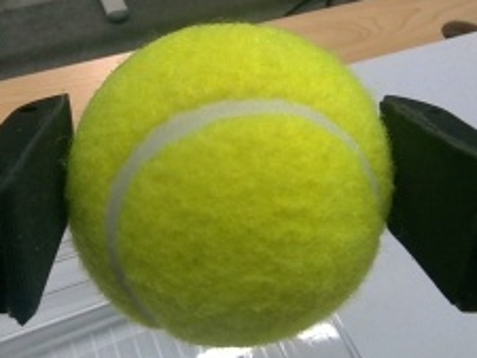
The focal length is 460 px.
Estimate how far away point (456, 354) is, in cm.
24.4
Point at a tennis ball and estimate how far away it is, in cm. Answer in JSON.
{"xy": [230, 162], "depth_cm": 7.9}
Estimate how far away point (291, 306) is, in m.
0.09
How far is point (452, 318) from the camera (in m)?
0.26
